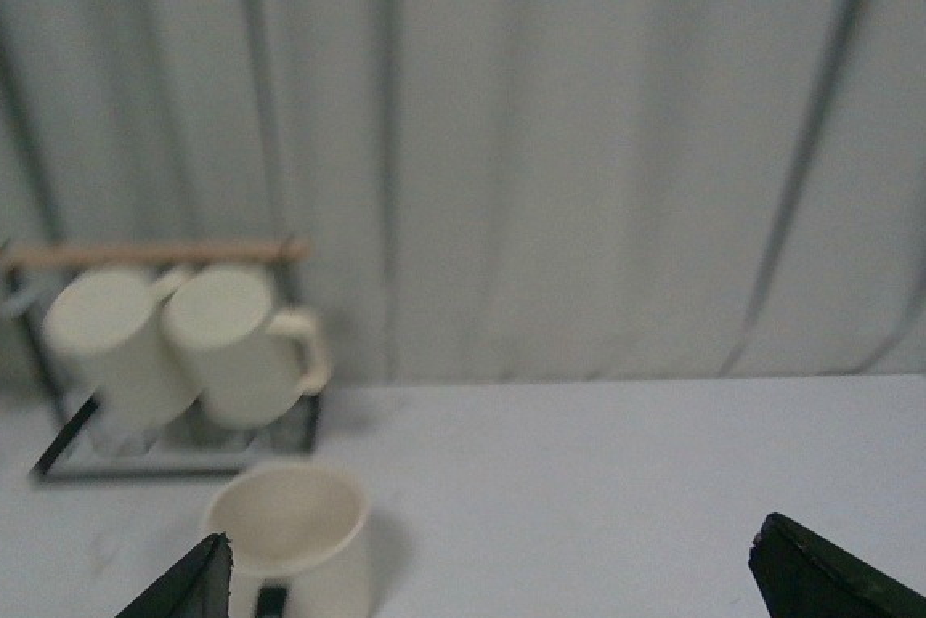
gripper lateral delta to the cup located at (292, 517) ... Left 90 mm
TCP to the cup located at (292, 517) along tool axis ... 254 mm
